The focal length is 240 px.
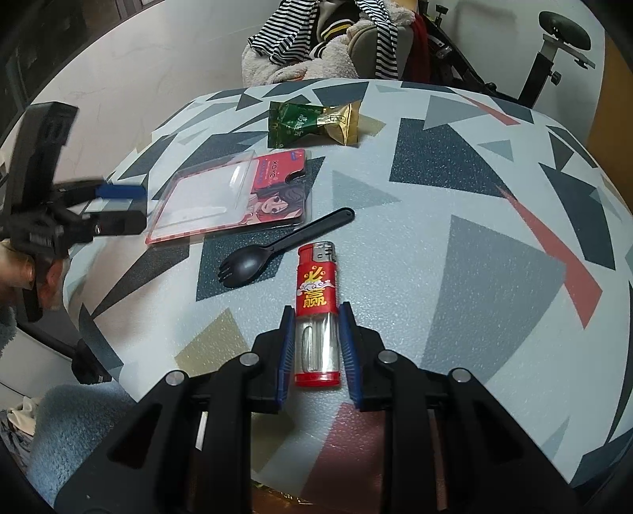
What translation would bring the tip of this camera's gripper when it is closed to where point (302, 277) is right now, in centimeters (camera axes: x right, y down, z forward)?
(-0.9, -2.3, 0.9)

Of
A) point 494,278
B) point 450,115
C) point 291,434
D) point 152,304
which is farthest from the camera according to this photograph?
point 450,115

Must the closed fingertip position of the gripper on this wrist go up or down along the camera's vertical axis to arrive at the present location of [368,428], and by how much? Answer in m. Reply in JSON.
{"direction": "down", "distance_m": 0.047}

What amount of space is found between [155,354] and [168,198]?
7.06 inches

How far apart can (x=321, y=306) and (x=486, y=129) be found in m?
0.310

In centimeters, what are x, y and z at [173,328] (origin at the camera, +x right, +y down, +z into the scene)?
(-9.8, 5.2, 14.1)

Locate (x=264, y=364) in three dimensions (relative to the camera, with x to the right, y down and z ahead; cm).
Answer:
(-1.8, 3.9, 7.8)

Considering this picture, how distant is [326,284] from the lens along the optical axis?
13.2 centimetres

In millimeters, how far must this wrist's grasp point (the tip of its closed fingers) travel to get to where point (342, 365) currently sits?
28

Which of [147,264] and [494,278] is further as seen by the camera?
[147,264]

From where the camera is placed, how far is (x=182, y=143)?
336 mm

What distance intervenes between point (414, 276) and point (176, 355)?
15.8 cm

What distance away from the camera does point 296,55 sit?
2.070 ft

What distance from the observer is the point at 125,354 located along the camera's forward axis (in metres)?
0.133

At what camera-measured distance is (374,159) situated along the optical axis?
0.689ft

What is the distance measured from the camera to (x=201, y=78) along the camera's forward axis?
767 mm

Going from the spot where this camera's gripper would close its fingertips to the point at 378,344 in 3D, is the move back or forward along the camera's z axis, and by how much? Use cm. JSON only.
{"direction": "back", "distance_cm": 4.0}

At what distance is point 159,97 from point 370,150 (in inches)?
41.70

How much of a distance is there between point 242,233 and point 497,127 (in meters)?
0.351

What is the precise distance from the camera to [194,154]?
11.54 inches

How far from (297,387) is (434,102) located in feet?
1.305

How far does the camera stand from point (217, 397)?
58 mm

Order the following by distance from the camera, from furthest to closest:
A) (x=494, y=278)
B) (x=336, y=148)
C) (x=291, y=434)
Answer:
(x=336, y=148), (x=494, y=278), (x=291, y=434)

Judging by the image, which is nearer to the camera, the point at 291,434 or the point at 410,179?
the point at 291,434

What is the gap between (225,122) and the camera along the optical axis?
34.8cm

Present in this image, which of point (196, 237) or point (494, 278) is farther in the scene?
point (196, 237)

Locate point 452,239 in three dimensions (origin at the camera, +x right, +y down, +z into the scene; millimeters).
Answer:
(91, -9, 146)
